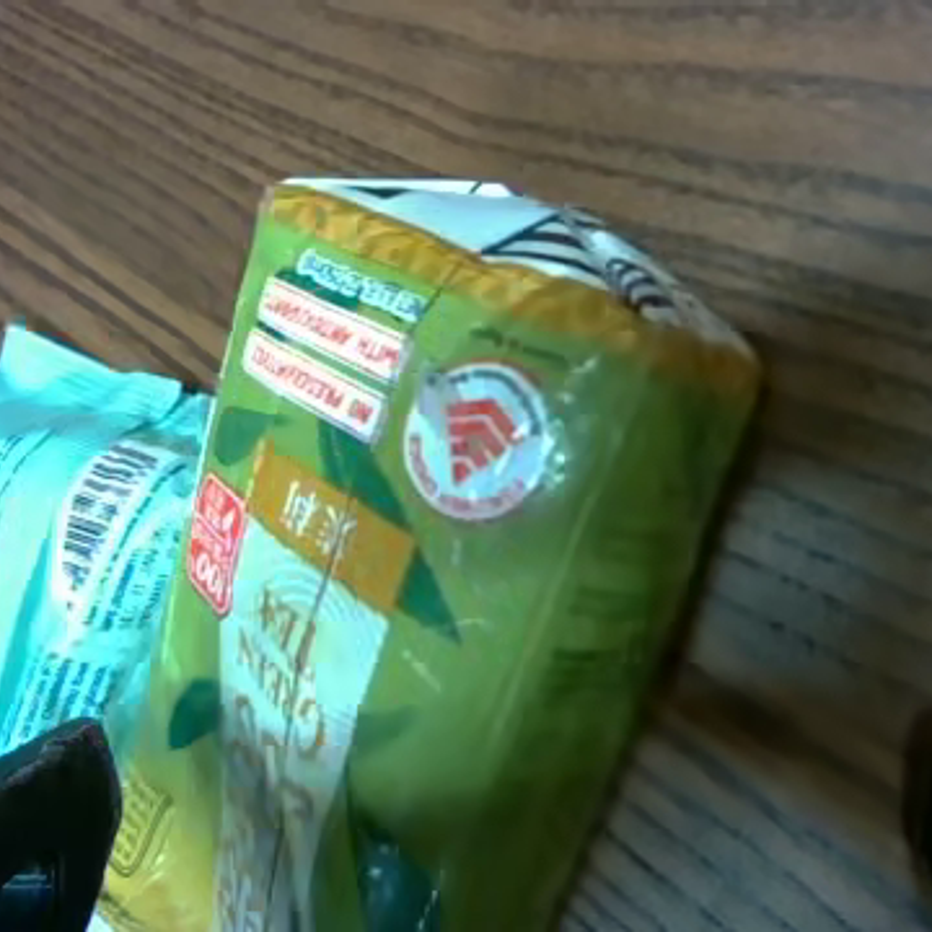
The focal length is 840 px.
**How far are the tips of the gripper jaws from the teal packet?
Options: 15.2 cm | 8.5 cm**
8.5 cm

